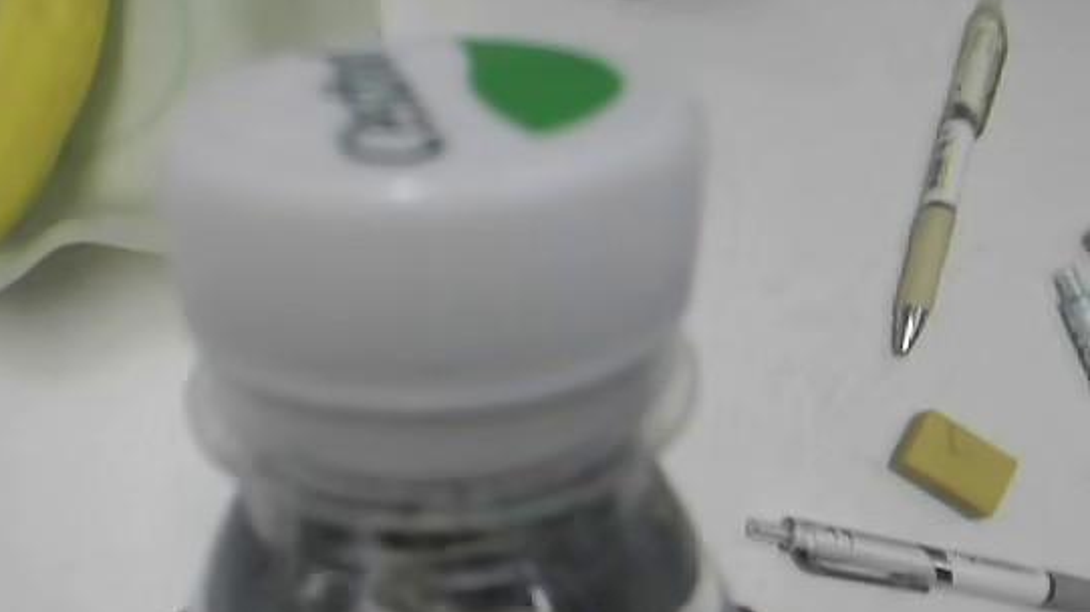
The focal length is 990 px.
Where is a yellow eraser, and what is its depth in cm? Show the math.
Location: (958, 466)
Endpoints: (935, 496), (972, 434)
Apparent span = √((972 − 935)² + (496 − 434)²) = 72 px
Real span ≈ 2.3 cm
Distance = focal length × real span / apparent span = 990 × 2.3 / 72 = 31.6 cm
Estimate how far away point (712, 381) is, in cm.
32.8
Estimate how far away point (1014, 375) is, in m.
0.34
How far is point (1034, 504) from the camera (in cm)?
32.6
